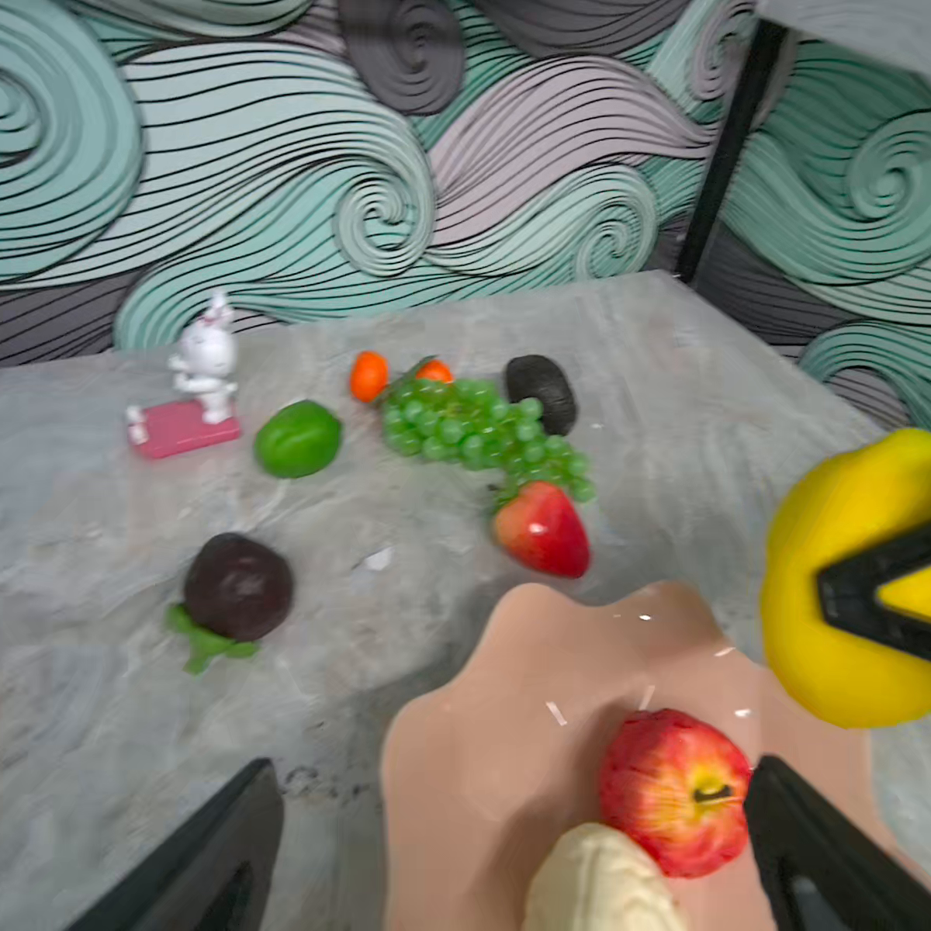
**To separate the dark round fruit seen at (237, 586) from the gripper, is it good advice to move the dark round fruit seen at (237, 586) toward the camera image's left?**
Yes

**A crop window is centered on the yellow fruit seen at (878, 489). To re-center it on the dark round fruit seen at (237, 586), which way should it slide, left or right?**
Left

**Quick one, camera's view: which side of the yellow fruit seen at (878, 489) is closer to the gripper, right or left?**
Left

